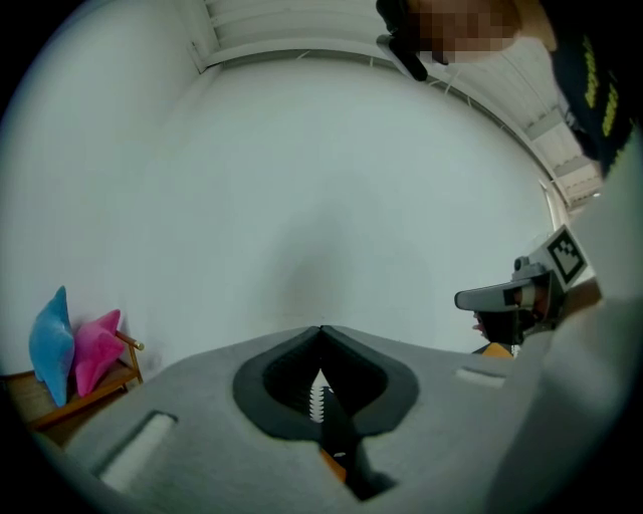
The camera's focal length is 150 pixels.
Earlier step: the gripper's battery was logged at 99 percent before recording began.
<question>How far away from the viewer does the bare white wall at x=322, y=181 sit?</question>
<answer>0.536 m</answer>
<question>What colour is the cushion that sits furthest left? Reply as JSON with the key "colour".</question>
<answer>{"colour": "blue"}</answer>
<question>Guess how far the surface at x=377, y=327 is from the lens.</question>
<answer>0.491 m</answer>
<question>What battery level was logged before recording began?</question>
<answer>The battery was logged at 99 percent.</answer>
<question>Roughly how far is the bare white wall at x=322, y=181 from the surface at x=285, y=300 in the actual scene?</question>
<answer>0.450 m</answer>
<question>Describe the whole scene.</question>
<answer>A wide fisheye view shows a pale surface in front of a plain white wall, with black gripper parts at the bottom centre. Two cushions rest on a wooden piece of furniture at the left. On the right, a person in a dark top with their face blurred is near a handheld device carrying a black-and-white square marker.</answer>
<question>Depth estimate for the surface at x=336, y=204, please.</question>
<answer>0.529 m</answer>
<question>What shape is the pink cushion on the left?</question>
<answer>Star-shaped.</answer>
